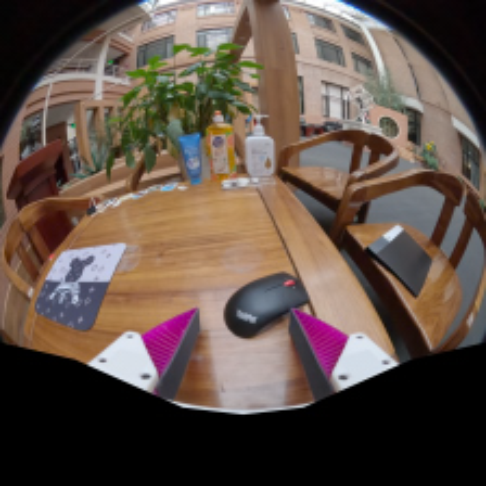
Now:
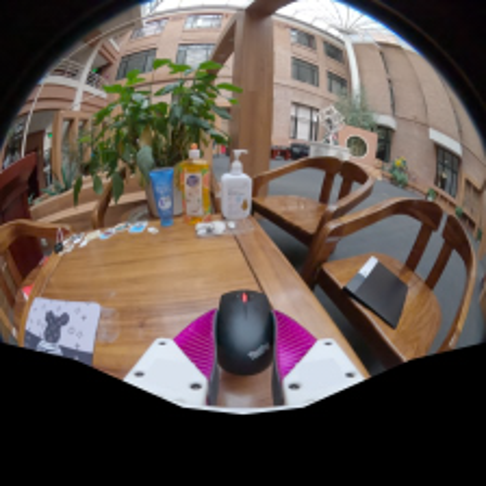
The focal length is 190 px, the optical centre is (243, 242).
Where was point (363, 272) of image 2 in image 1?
[387, 237]
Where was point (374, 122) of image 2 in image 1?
[403, 104]
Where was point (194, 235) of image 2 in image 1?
[219, 188]
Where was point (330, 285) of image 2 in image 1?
[354, 246]
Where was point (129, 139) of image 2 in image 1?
[158, 116]
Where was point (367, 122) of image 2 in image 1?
[396, 103]
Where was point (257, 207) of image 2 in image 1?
[288, 176]
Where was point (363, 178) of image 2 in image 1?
[389, 150]
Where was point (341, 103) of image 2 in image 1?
[370, 83]
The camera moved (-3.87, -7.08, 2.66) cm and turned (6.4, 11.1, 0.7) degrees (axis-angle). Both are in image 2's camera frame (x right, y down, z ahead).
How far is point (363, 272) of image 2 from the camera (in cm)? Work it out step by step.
Match in image 1: (387, 237)
Lens distortion: too large to triangulate
Depth by eye ~ 59.1 cm
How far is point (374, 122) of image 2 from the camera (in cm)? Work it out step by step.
Match in image 1: (403, 104)
Lens distortion: too large to triangulate
Depth by eye ~ 505.0 cm
